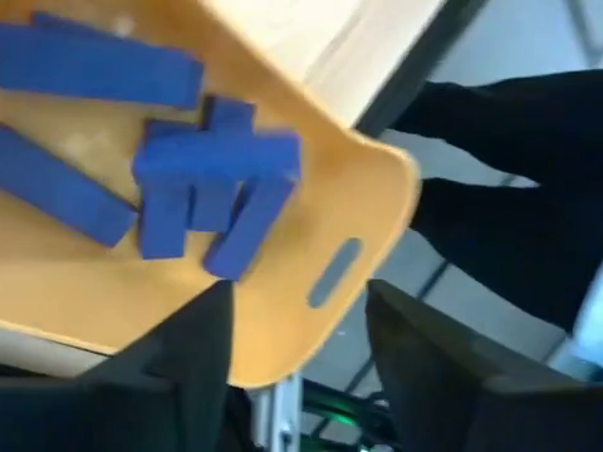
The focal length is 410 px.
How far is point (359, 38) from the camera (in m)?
0.254
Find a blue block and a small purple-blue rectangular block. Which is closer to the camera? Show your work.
Blue block: at (10, 162), depth ≈ 17.9 cm
Small purple-blue rectangular block: at (167, 196), depth ≈ 21.9 cm
Depths: 17.9 < 21.9
Closer to the camera: blue block
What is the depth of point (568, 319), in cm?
50.6
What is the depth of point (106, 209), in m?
0.205
